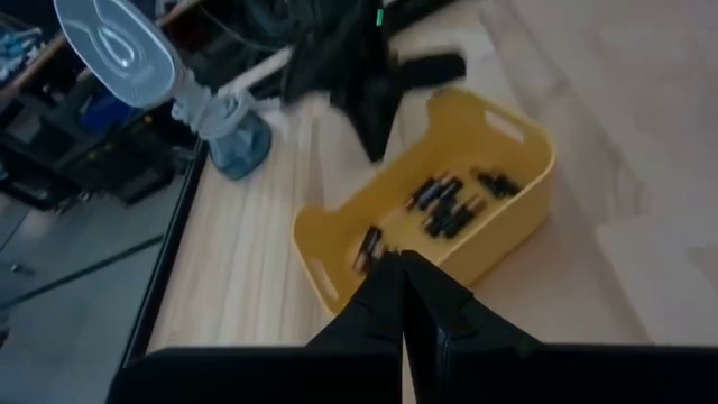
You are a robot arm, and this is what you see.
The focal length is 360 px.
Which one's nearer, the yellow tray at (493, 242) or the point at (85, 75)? yellow tray at (493, 242)
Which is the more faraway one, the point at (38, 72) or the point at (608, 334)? point at (38, 72)
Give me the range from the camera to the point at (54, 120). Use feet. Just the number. 9.5
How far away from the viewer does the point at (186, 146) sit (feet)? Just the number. 8.2
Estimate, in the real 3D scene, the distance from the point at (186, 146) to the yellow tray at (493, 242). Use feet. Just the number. 8.6
